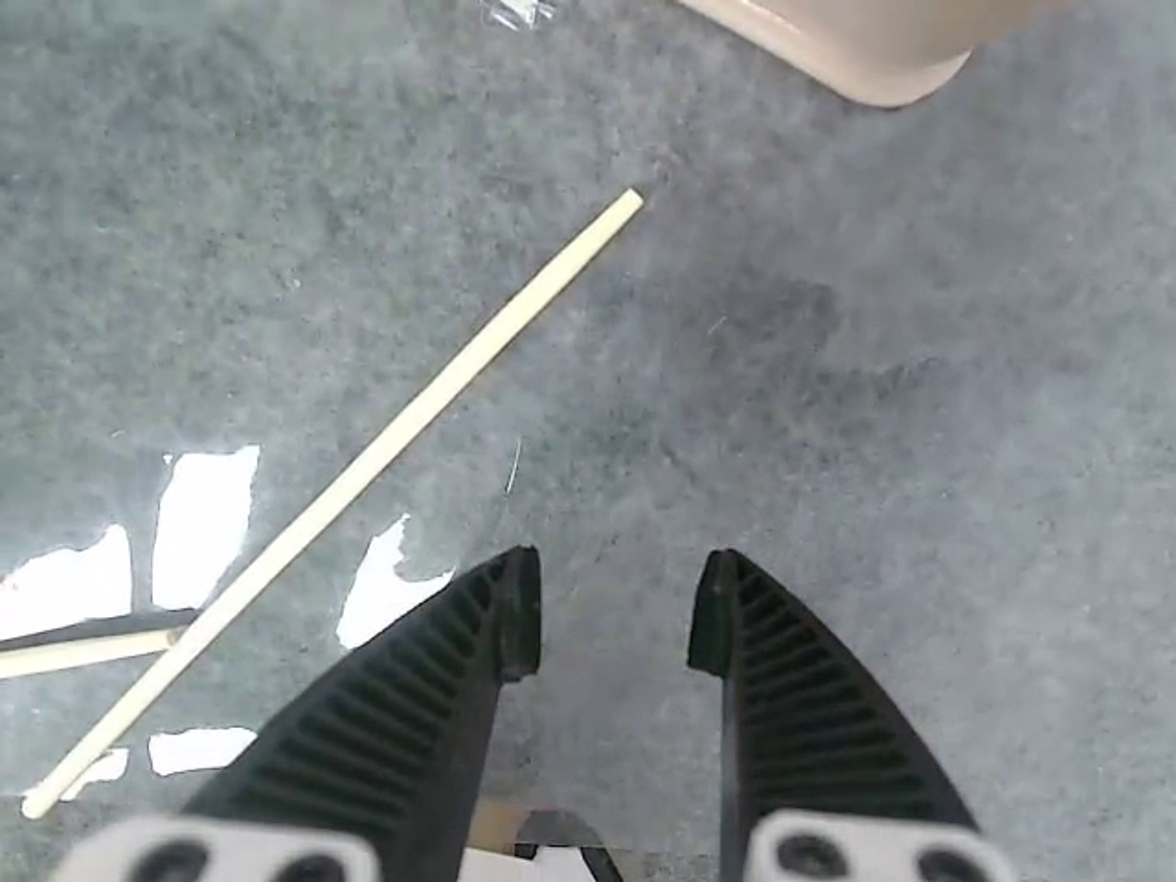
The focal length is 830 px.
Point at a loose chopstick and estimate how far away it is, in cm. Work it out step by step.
Location: (357, 473)
Edge pixels: (25, 813), (636, 193)
Size in pixels = sqrt((636 - 25)**2 + (813 - 193)**2) = 870 px
Real size ~ 20.1 cm
Distance from the camera = focal length * real size / size in pixels = 830 * 20.1 / 870 = 19.2 cm
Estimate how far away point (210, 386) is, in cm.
18.0
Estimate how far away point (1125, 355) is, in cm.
19.3
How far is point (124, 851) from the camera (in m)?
0.069
